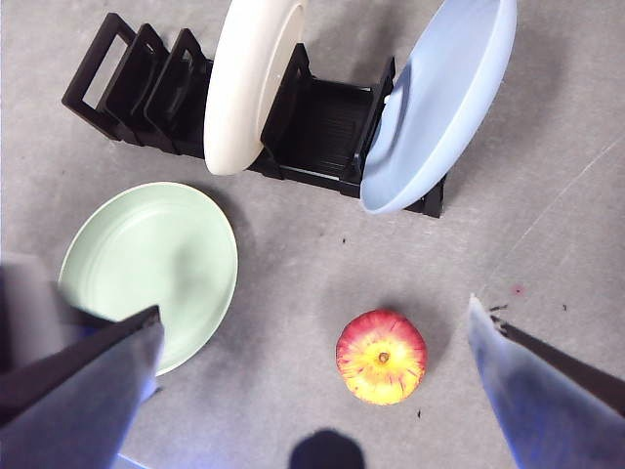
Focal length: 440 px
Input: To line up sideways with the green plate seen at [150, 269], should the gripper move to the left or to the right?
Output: left
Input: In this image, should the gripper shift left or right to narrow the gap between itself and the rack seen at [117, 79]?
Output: left
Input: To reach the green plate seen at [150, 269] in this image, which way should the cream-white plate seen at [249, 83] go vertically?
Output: down
